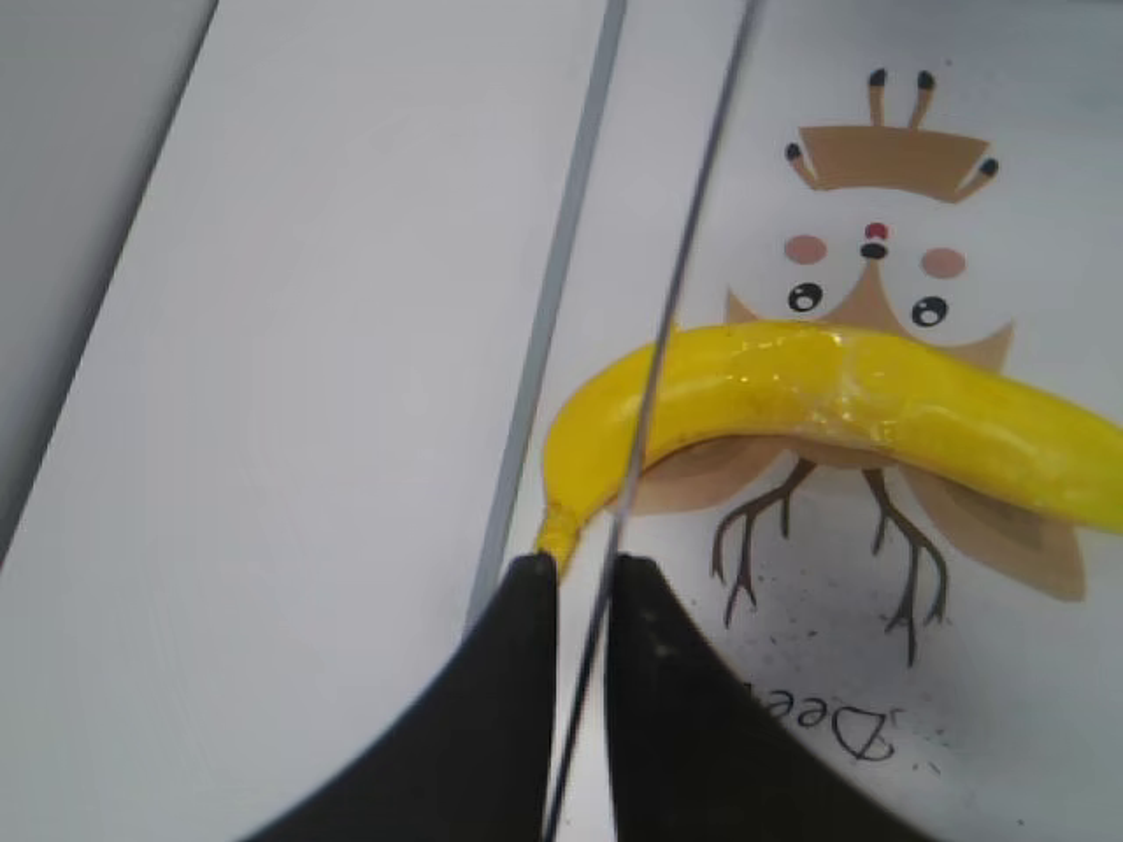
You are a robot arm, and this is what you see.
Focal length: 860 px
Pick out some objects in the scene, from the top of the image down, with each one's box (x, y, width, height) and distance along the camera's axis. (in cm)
white deer print box: [509, 0, 614, 840], 29.0 cm
yellow banana: [537, 321, 586, 251], 23.7 cm

